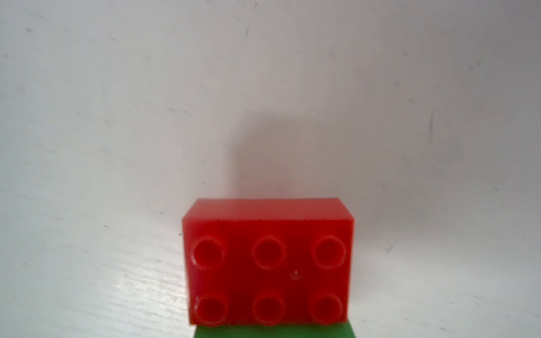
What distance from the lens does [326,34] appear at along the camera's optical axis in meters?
0.108

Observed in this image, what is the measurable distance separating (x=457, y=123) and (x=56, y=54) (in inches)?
5.80

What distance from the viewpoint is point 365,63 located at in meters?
0.110

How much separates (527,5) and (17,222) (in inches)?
8.03

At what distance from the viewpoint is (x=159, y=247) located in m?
0.120

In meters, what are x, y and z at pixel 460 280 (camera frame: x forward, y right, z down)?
(0.127, 0.083, 0.046)

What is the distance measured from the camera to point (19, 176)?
0.112 meters

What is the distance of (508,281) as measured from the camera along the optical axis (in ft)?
0.419

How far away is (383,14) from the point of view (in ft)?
0.353

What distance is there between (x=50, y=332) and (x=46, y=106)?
90 mm

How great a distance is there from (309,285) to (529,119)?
10.7 centimetres

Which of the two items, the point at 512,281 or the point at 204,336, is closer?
the point at 204,336

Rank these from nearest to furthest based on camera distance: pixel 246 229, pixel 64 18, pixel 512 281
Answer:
1. pixel 246 229
2. pixel 64 18
3. pixel 512 281

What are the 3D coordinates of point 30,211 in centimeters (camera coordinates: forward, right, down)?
(11.4, -9.3, 1.6)

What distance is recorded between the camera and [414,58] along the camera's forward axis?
11.0 cm

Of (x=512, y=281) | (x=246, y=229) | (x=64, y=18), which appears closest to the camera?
(x=246, y=229)

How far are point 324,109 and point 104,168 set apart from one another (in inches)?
3.36

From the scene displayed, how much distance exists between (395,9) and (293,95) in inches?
1.75

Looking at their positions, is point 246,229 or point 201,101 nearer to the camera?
point 246,229

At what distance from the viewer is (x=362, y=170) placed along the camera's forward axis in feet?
0.384

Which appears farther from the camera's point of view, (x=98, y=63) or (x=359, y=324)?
(x=359, y=324)

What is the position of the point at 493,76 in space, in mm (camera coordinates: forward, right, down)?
(113, 83, -32)

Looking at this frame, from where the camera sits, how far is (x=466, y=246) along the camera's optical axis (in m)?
0.124
